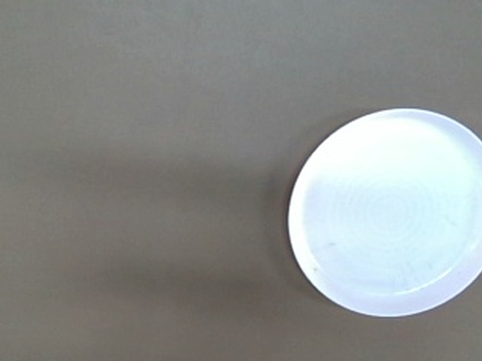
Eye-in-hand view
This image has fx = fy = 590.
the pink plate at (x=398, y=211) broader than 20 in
No.
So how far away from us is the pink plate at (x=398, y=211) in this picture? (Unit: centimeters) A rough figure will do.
I'd say 52 cm.
